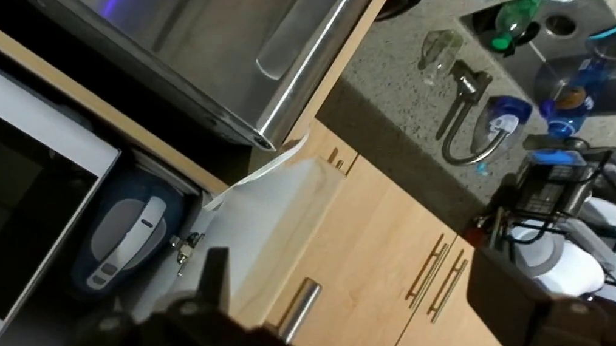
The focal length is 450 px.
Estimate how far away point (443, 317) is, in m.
1.336
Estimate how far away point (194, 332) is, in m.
0.105
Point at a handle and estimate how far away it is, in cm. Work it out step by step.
Pixel: (415, 296)
Endpoints: (409, 304), (444, 243)
Size in pixels = √((444 - 409)² + (304 - 243)²) = 70 px
Actual size ≈ 20.9 cm
Distance from the camera = focal length × actual size / size in pixels = 450 × 20.9 / 70 = 134.4 cm
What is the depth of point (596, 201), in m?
1.797
